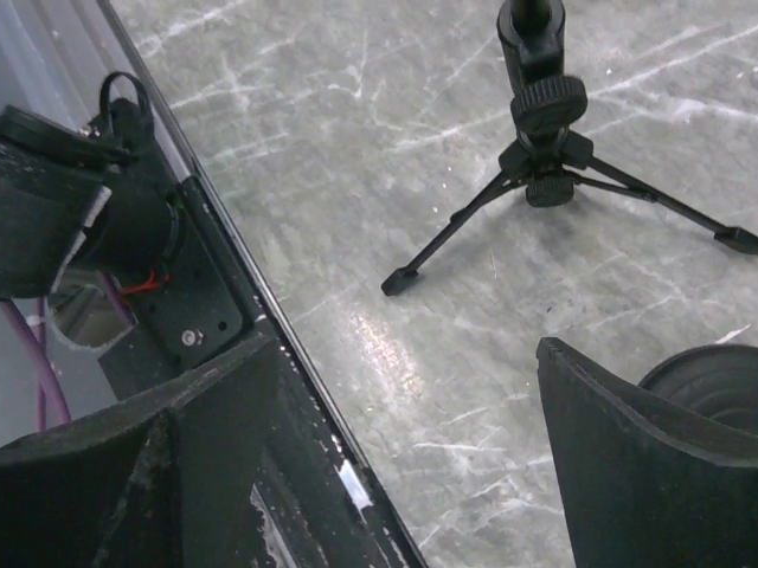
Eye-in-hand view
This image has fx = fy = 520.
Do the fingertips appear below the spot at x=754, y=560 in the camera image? No.
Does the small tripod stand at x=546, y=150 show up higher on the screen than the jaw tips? Yes.
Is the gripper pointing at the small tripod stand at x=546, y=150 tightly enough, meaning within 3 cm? no
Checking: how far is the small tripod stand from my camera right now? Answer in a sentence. I'd estimate 23.2 cm.
